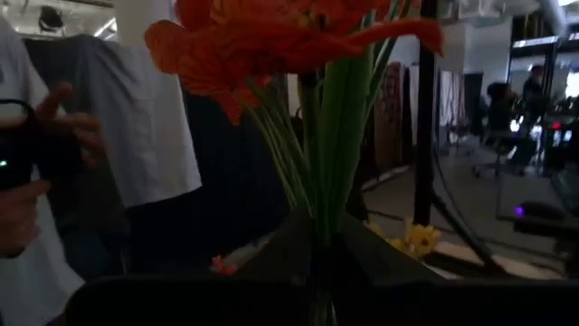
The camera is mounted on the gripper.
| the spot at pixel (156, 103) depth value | 195cm. |
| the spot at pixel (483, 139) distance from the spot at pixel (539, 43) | 144cm. |
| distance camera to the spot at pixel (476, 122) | 470cm. |
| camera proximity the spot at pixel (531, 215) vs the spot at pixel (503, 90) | The spot at pixel (531, 215). |
